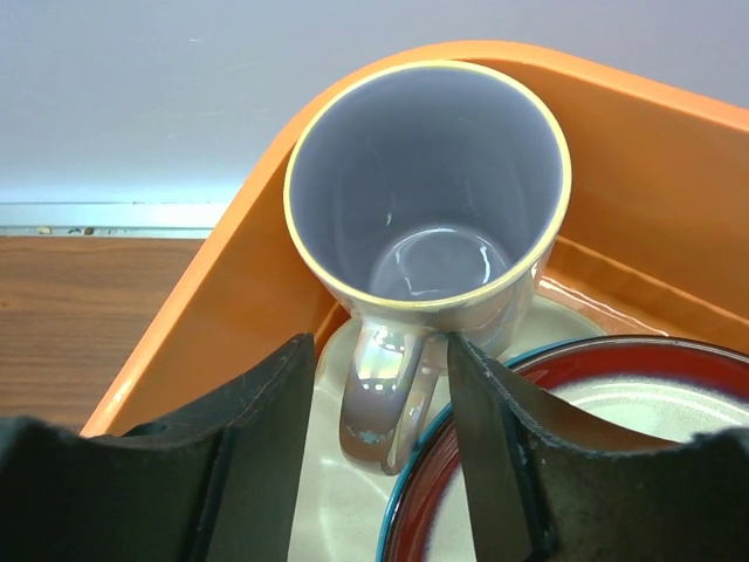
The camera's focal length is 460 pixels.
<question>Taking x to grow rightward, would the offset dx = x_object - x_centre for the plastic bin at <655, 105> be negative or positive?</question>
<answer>Positive.</answer>
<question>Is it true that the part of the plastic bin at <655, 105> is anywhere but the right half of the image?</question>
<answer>No.</answer>
